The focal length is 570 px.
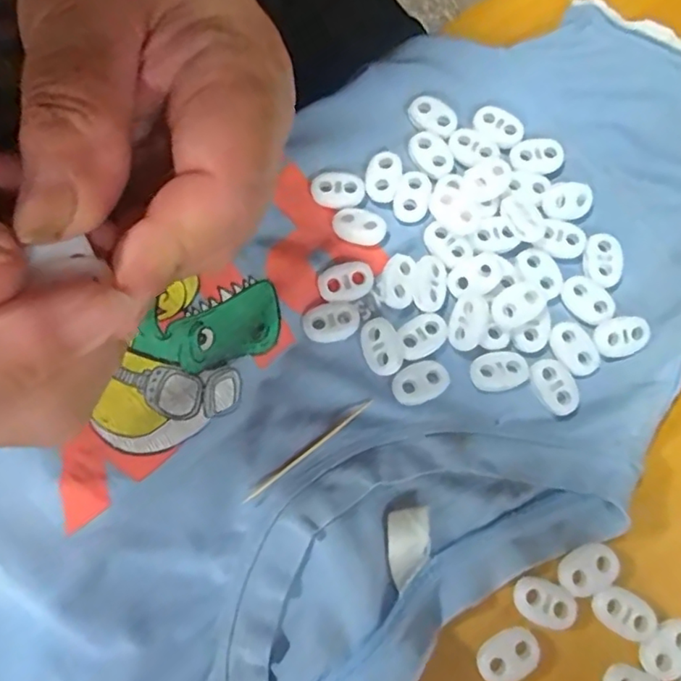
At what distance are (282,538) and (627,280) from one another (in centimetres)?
16.9

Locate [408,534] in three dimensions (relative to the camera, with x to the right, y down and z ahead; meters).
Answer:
(0.024, 0.069, 0.201)

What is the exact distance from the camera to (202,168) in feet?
0.405

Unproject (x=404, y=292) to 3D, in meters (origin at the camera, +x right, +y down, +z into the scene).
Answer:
(0.025, -0.019, 0.222)

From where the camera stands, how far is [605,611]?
0.198 metres

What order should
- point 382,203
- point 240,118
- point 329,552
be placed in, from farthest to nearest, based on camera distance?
1. point 382,203
2. point 329,552
3. point 240,118

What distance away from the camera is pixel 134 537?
20.1 centimetres

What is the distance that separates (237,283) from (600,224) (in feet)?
0.498

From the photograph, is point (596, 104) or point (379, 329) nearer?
point (379, 329)

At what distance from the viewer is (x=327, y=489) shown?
204 mm

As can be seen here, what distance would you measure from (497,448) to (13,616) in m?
0.184

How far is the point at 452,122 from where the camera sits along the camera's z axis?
24.2 centimetres

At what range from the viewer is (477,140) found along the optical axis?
0.239 meters

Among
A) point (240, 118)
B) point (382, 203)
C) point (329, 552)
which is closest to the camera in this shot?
point (240, 118)

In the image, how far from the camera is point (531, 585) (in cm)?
20.1

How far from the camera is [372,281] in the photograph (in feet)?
0.737

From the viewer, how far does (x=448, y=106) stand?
243 mm

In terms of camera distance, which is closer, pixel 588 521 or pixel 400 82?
pixel 588 521

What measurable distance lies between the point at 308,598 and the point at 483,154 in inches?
7.41

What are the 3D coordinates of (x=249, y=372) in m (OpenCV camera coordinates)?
(-0.035, 0.012, 0.215)

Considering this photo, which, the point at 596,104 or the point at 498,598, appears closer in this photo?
the point at 498,598

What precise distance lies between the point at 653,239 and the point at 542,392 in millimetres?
82

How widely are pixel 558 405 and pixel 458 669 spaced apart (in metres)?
0.101
